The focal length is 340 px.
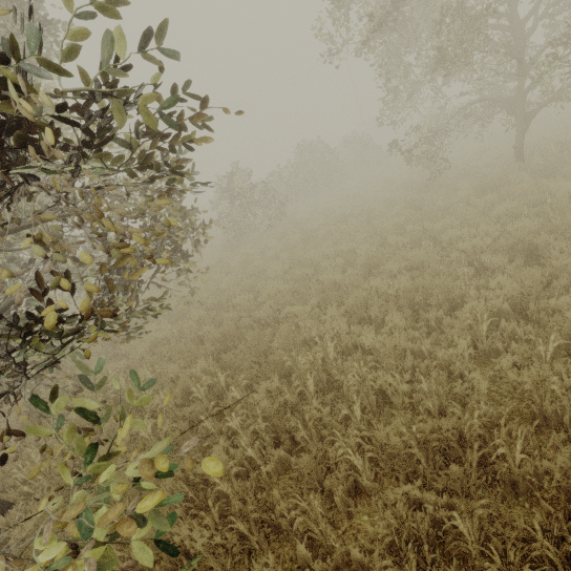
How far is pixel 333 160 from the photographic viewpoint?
24658mm

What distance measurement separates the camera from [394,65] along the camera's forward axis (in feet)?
35.2

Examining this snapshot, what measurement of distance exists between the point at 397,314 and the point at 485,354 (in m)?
1.54

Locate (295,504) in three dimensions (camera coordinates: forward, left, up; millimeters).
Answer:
(3465, -109, -2341)

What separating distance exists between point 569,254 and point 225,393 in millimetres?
6581

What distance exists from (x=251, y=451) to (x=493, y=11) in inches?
409

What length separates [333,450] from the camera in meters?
3.74

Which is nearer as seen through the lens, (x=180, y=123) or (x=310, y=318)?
(x=180, y=123)

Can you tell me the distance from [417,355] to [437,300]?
1.28 meters

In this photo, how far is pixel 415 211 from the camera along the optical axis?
10815 mm

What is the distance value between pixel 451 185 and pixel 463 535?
13.0m

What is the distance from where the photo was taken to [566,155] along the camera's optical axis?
1052cm

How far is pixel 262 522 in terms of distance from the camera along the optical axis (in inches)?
142

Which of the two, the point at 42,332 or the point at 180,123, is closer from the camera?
the point at 42,332

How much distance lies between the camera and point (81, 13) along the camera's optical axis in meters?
1.81

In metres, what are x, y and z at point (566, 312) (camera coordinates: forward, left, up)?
(4.18, -3.57, -0.35)

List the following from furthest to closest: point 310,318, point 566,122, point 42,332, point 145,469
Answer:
point 566,122 → point 310,318 → point 42,332 → point 145,469

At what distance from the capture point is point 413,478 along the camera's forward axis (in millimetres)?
3449

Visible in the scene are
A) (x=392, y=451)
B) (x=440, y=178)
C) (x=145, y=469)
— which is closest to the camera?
(x=145, y=469)

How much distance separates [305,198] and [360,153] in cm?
630

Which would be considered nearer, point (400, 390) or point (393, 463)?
point (393, 463)

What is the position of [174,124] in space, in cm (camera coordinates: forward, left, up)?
(222, 71, 103)

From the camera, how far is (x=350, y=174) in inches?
963
